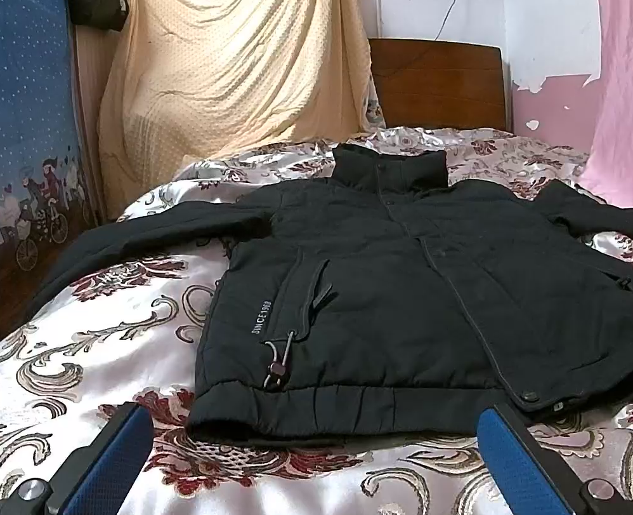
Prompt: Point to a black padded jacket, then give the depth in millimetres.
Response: (x=422, y=297), 348 millimetres

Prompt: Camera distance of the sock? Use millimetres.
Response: I can't tell, because I don't see any sock.

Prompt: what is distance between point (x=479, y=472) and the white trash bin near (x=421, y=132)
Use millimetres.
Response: I'd need a view that shows the white trash bin, and this one doesn't.

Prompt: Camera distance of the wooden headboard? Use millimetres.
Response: 1806 millimetres.

